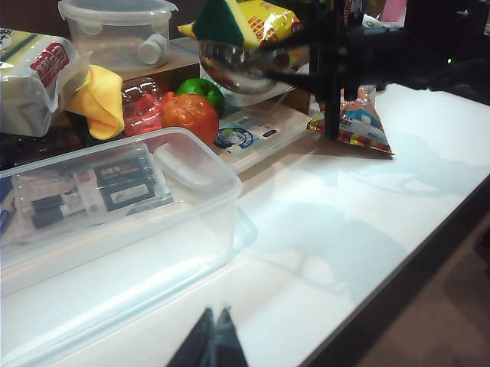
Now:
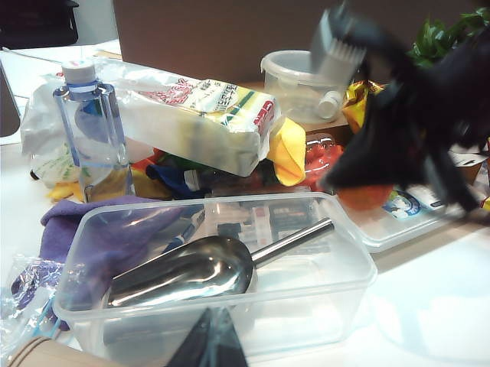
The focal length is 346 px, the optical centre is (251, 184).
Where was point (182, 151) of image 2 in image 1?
out of view
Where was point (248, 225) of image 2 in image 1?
[71, 195]
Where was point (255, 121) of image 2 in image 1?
[32, 66]
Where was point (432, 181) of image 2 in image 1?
moved
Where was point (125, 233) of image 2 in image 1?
out of view
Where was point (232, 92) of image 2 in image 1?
[4, 36]
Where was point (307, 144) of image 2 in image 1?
[125, 91]
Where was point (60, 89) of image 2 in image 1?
out of view
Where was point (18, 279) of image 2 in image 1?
out of view
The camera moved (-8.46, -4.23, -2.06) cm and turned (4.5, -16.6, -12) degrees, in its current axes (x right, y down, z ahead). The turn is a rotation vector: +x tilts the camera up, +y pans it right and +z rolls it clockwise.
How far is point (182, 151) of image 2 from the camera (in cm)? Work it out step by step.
In image 1: out of view, so can't triangulate
Depth ≈ 43.9 cm
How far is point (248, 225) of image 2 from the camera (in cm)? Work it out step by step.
In image 1: (71, 195)
Lens distortion: small
Without the rotation = (71, 195) rotated by (-4.5, 16.6, 12) degrees = (182, 196)
Disparity in x = 182 − 248 = -66 px
Pixels from centre = 182 − 251 = -69 px
Depth = (focal length × move right − pixels from centre × move ahead) ÷ disparity = (346 × (-8.46) − (-69) × (-2.06)) ÷ (-66) = (-2927.16 − 142.14) ÷ (-66) = -3069.3 ÷ (-66) = 46.5 cm
